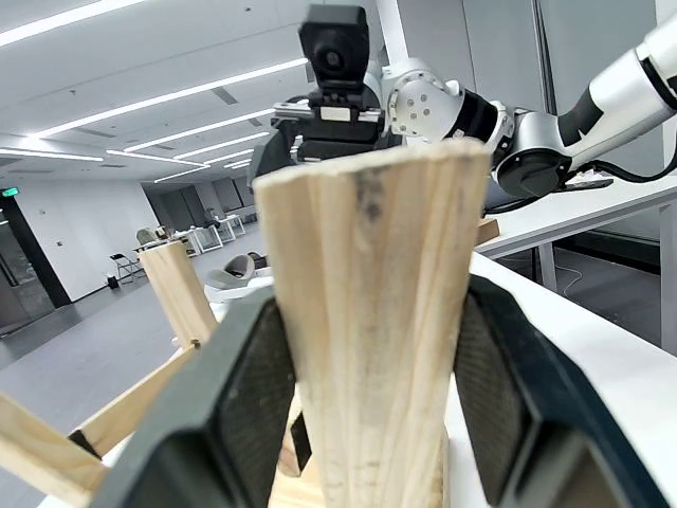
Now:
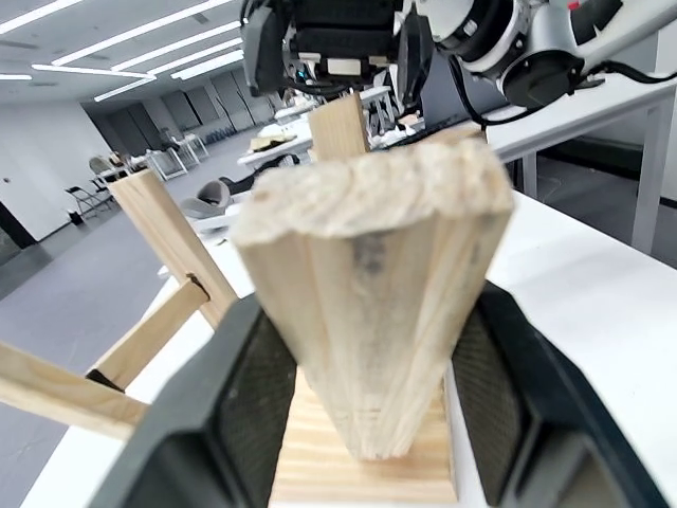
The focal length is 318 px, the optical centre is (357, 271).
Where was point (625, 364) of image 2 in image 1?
hidden
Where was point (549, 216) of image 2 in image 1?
[561, 305]
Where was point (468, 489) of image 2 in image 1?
out of view
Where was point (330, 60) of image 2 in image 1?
hidden
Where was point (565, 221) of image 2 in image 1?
[577, 311]
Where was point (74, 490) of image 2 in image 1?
out of view
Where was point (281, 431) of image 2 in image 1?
on the gripper
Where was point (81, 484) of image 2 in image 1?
out of view
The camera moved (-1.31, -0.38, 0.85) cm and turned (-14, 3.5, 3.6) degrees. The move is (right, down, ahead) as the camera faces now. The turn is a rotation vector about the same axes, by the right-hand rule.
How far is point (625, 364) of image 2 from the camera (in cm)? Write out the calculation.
Match in image 1: hidden, so can't triangulate
Depth by eye ≈ 23.8 cm
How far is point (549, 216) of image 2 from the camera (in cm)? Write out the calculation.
Match in image 1: (561, 305)
Lens distortion: small
Corrected for the turn = (561, 305) rotated by (14, -3.5, -3.6) degrees = (535, 215)
Parallax in x = 535 - 549 = -14 px
Pixels from centre = 535 - 357 = 178 px
Depth = (focal length * move right - pixels from centre * move ahead) / parallax = (318 * (-1.31) - 178 * 0.85) / (-14) = (-416.58 - 151.3) / (-14) = -567.88 / (-14) = 40.6 cm
